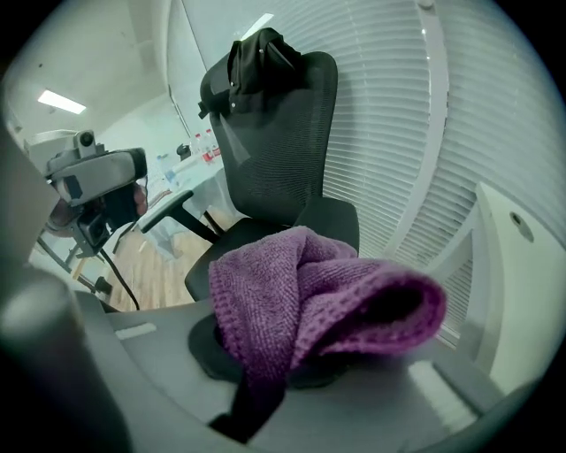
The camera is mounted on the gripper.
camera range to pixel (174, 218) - 46 cm.
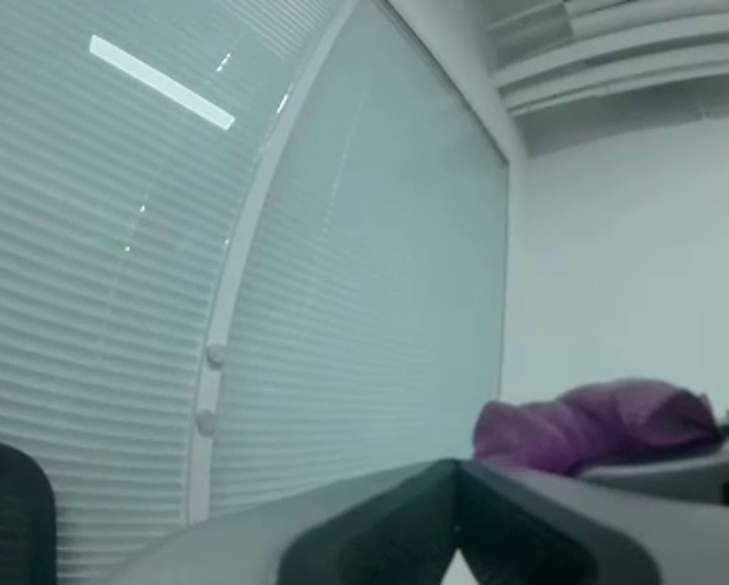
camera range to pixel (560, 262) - 132 cm.
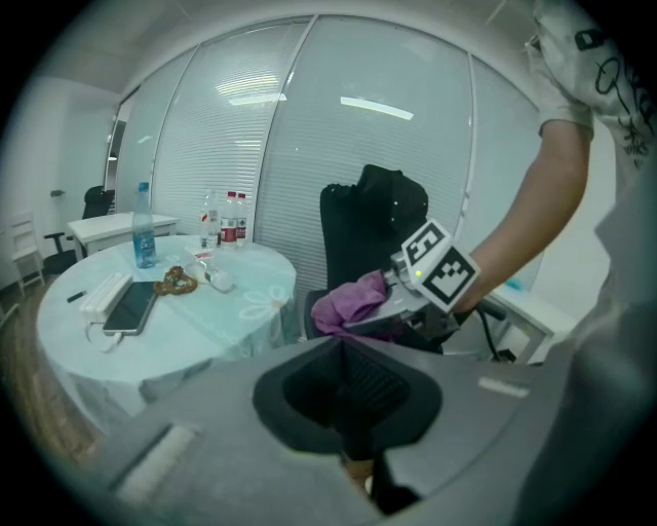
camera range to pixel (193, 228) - 83 cm.
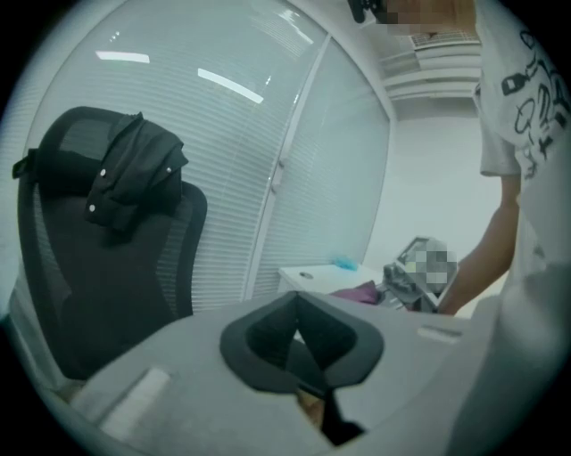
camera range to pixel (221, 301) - 50 cm.
